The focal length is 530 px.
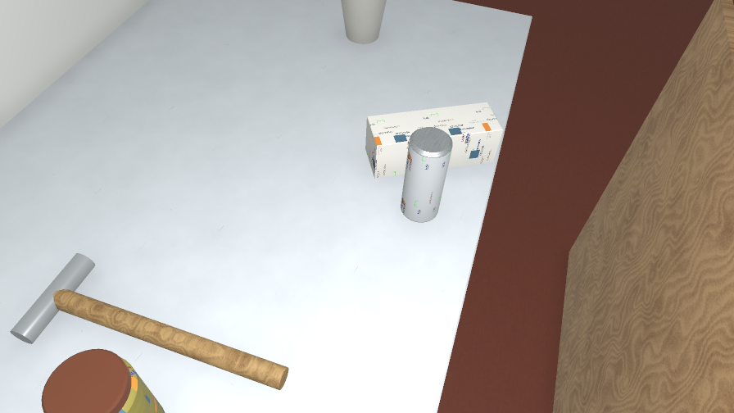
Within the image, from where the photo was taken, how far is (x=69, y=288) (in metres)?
0.628

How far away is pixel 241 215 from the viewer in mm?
731

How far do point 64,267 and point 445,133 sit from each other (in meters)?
0.489

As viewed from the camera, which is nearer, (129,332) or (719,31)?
(129,332)

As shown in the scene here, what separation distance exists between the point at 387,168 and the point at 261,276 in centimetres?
23.9

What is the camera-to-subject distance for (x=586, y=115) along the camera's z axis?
1.993m

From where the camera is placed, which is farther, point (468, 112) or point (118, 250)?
point (468, 112)

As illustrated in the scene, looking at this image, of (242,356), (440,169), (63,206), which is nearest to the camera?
(242,356)

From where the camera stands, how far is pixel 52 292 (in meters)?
0.615

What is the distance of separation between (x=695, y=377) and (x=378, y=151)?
1.636 feet

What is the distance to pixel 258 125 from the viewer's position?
847mm

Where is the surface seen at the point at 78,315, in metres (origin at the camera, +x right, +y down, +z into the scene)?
(-0.331, 0.125, 0.611)

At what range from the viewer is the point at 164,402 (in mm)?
566

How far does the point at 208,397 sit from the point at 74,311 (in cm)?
18.7

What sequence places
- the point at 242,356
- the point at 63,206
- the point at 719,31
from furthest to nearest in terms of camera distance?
the point at 719,31 → the point at 63,206 → the point at 242,356

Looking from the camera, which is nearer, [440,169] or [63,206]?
[440,169]

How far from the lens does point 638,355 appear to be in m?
0.867

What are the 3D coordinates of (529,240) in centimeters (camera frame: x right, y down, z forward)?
(49.2, 10.3, 161.0)

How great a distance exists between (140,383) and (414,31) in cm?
80.3

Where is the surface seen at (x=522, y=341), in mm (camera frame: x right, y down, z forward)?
(408, 354, 1398)

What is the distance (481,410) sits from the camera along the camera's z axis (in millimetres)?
1279

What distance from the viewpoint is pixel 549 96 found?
6.749 feet

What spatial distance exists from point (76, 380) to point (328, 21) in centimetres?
80.2
